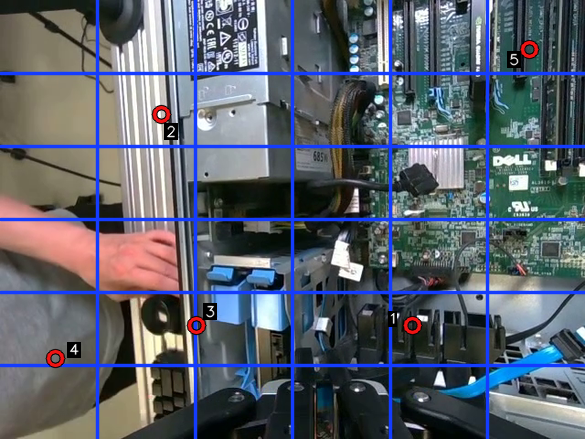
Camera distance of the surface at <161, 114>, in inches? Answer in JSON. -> {"value_in": 18.6}
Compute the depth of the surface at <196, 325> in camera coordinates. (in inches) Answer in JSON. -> {"value_in": 10.2}
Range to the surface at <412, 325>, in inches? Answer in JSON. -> {"value_in": 10.4}
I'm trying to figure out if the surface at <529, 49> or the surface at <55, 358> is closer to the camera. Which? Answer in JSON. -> {"value": "surface at <529, 49>"}
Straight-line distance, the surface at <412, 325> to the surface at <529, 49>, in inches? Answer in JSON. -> {"value_in": 9.1}
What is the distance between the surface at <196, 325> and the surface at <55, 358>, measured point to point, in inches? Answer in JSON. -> {"value_in": 13.4}
